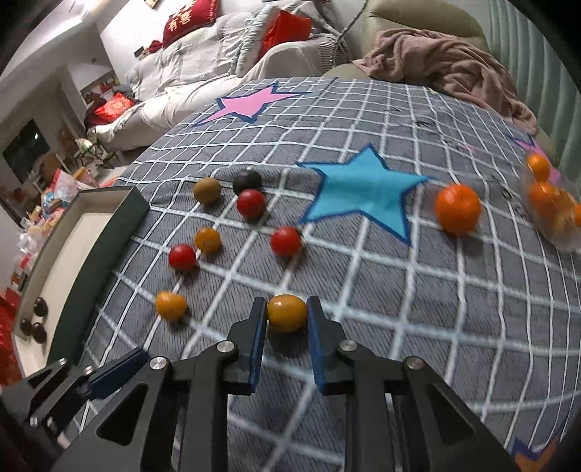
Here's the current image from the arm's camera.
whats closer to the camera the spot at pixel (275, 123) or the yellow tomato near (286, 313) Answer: yellow tomato near (286, 313)
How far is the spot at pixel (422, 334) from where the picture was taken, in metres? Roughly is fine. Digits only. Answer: 0.11
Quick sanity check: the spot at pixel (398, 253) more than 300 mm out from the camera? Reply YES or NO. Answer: NO
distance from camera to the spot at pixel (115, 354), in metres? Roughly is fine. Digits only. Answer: 0.13
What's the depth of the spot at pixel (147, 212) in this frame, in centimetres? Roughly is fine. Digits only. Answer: 22
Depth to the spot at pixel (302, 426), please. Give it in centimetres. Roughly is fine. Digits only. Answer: 9
